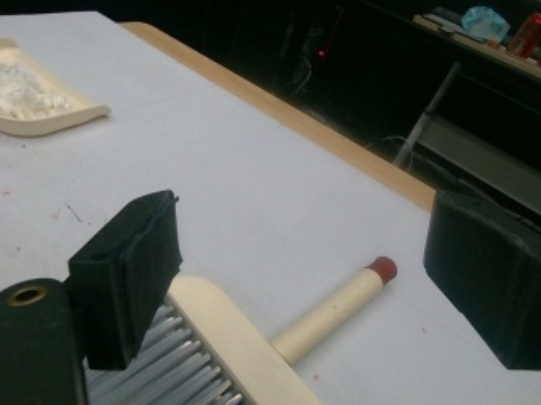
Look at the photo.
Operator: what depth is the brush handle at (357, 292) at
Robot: roughly 10.9 in
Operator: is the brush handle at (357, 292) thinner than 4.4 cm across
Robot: yes
